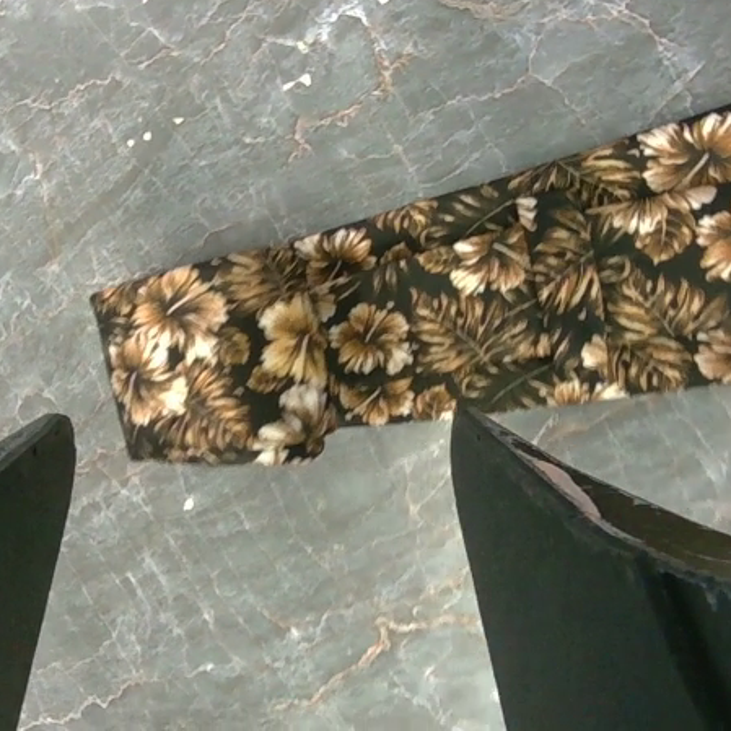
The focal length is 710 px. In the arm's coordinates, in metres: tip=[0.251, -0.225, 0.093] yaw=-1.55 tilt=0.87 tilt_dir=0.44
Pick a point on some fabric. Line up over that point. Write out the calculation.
Fabric: at (705, 254)
Where the gripper would land: (322, 400)
Gap right in the image: about 0.087 m
Gap up in the image: about 0.036 m
Image right, in the arm's axes = (cos(yaw), sin(yaw)) = (cos(-1.55), sin(-1.55)) = (0.021, -1.000)
Image up, in the arm's axes = (-sin(yaw), cos(yaw)) = (1.000, 0.021)
Move = gap right * image right + gap up * image up = 0.087 * (0.021, -1.000) + 0.036 * (1.000, 0.021) = (0.038, -0.086) m
New position = tip + move = (0.251, -0.225) + (0.038, -0.086) = (0.289, -0.311) m
Length of the move = sqrt(0.038^2 + (-0.086)^2) = 0.094 m
Lined up before moving (within 0.02 m)? 0.094 >= 0.02, so no
